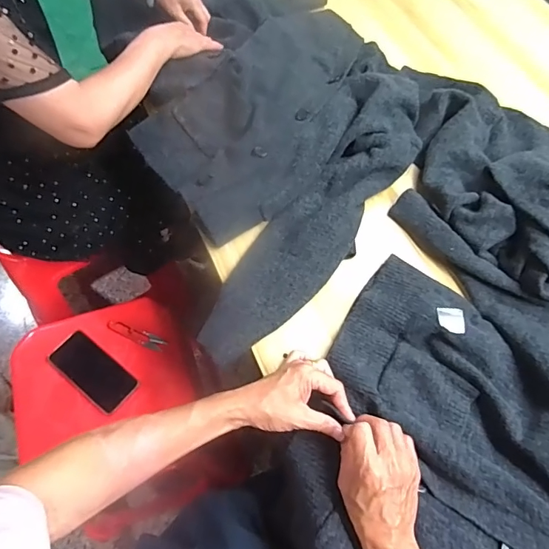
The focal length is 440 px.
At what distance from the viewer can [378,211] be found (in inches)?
28.98

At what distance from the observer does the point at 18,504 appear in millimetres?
359

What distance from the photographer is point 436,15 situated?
988mm

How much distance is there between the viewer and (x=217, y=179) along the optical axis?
68.3cm

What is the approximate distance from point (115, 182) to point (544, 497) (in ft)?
2.752

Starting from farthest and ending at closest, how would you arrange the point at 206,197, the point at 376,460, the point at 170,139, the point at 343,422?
the point at 170,139
the point at 206,197
the point at 343,422
the point at 376,460

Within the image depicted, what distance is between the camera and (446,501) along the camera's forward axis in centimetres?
51.6

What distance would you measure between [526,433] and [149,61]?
0.731m

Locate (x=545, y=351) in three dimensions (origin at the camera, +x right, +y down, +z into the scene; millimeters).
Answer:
(346, 98, 561)

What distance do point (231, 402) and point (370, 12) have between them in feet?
3.058

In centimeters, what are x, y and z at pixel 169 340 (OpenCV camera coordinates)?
(-19.8, 12.5, 83.1)

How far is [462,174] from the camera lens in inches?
29.70

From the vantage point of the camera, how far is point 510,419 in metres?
0.538

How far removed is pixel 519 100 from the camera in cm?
91.8

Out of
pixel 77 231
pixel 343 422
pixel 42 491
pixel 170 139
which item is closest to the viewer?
pixel 42 491

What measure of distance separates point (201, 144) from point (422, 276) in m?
0.421

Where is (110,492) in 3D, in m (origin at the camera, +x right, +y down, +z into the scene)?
(-0.162, 0.215, 0.433)

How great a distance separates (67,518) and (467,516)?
0.430 metres

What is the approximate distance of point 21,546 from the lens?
1.099 feet

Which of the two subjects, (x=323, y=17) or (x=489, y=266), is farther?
(x=323, y=17)

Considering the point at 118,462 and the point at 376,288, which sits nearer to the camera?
the point at 118,462

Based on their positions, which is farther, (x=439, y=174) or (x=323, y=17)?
(x=323, y=17)

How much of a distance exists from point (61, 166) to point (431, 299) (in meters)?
0.662
